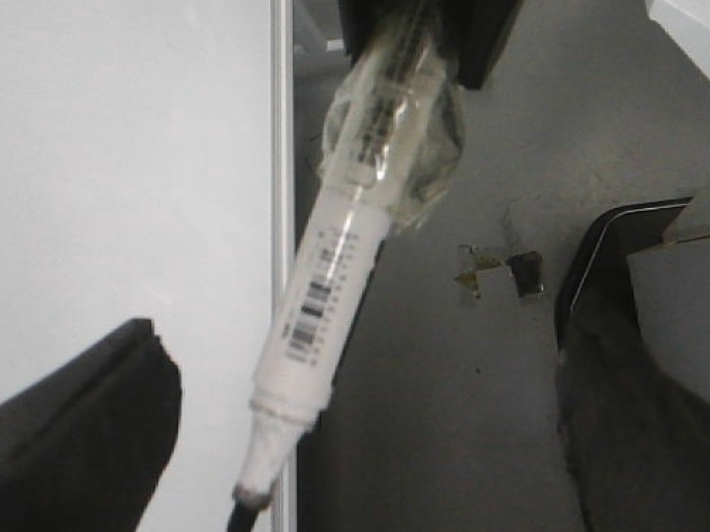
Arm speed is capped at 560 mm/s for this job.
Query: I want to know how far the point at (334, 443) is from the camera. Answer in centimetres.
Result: about 104.5 cm
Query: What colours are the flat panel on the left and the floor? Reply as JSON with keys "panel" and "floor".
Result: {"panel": "white", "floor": "grey"}
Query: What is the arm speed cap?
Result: The arm speed cap is 560 mm/s.
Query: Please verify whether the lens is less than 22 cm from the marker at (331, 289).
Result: yes
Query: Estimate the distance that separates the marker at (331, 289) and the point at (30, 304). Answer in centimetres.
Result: about 24.7 cm
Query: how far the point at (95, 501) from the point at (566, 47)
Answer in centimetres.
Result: about 114.2 cm
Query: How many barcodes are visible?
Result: There is one barcode visible.
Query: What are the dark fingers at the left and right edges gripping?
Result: Nothing, they're open
